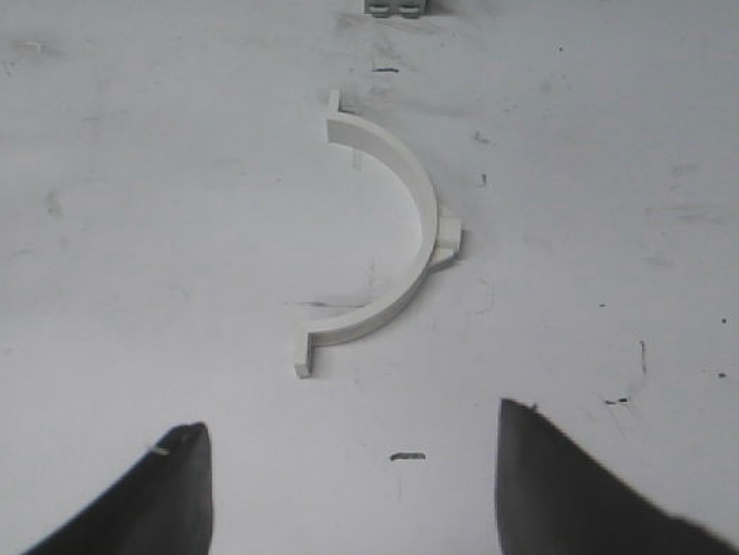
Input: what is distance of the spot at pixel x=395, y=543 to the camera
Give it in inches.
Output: Close to 11.4 in.
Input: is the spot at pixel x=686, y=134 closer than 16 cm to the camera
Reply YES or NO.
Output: NO
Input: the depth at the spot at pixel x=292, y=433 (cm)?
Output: Roughly 30.9 cm from the viewpoint.
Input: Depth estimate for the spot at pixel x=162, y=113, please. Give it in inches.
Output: Estimated at 15.0 in.
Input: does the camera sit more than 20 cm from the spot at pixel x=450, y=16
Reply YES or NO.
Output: YES
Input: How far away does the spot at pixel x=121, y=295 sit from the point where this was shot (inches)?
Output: Around 13.2 in.
